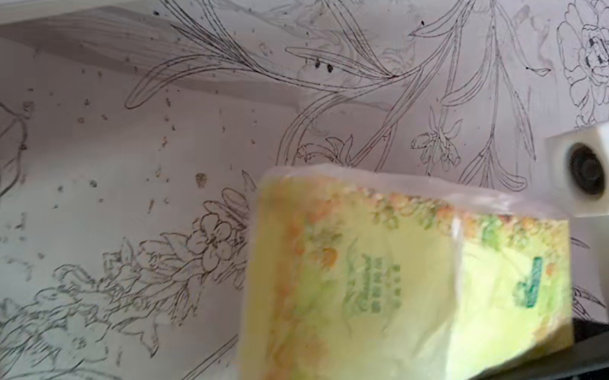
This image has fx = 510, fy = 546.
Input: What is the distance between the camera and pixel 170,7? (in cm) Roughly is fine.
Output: Around 24 centimeters
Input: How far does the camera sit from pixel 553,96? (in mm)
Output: Around 357 millimeters
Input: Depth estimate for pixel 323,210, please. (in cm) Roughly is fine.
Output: Around 14 centimeters
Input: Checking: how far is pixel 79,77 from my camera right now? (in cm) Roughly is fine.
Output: Around 22 centimeters
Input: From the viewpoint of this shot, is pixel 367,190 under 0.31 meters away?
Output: Yes
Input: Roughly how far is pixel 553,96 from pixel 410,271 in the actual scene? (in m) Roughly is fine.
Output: Around 0.28 meters
